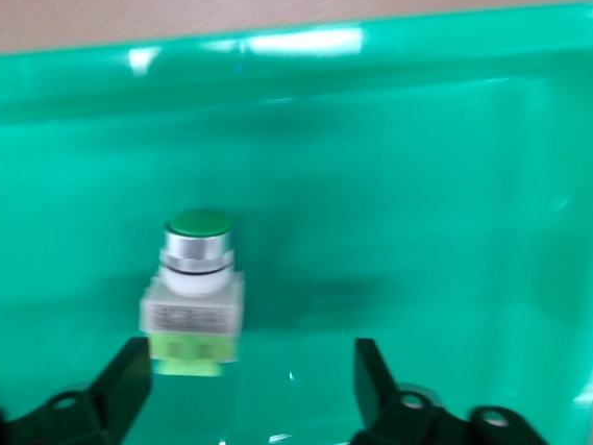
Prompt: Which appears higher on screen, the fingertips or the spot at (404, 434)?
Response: The fingertips.

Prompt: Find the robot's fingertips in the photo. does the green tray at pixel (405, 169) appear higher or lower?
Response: Higher.

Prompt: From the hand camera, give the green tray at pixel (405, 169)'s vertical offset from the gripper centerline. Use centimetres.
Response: 7.4 cm up.

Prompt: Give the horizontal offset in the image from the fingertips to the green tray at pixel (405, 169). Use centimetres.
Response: 6.5 cm right.

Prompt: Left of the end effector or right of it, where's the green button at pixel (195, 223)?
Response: Left.

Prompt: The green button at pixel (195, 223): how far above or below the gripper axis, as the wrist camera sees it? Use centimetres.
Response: 5.2 cm up.

